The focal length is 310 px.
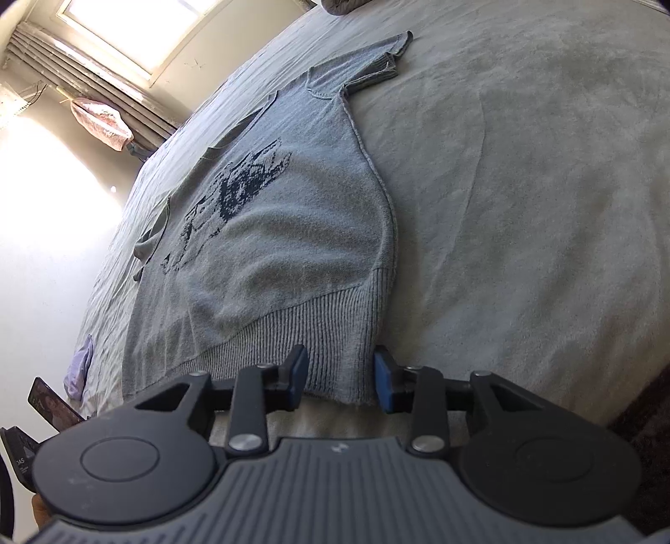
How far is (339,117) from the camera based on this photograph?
289mm

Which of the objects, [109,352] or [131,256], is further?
[131,256]

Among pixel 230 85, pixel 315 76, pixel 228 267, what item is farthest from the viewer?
pixel 230 85

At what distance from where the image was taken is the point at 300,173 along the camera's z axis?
28.8 centimetres

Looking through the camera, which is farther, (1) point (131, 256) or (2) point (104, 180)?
(2) point (104, 180)

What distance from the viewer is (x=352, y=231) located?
20.7cm

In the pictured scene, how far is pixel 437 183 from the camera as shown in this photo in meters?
0.181

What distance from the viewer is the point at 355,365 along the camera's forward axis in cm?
14.6

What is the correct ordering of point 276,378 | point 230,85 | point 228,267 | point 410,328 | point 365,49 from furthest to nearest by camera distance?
point 230,85 > point 365,49 > point 228,267 > point 410,328 > point 276,378

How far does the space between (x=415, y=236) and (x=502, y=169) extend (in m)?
0.067

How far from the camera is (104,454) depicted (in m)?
0.042

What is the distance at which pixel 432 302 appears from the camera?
0.150 metres

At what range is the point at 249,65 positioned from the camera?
1.008 m

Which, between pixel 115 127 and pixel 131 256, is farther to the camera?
pixel 115 127

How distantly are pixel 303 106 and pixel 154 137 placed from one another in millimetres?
2527

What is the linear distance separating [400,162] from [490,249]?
103mm

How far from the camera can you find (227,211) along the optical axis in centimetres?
35.9

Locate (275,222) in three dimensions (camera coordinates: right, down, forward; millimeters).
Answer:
(-55, -48, 266)

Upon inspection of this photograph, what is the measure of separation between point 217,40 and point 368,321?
267.8cm

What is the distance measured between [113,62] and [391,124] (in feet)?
9.532

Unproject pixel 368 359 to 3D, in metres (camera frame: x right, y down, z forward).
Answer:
(0.015, 0.039, 0.144)

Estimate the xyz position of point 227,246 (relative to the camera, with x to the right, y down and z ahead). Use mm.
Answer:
(-116, -33, 312)

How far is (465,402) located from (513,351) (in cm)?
4.7
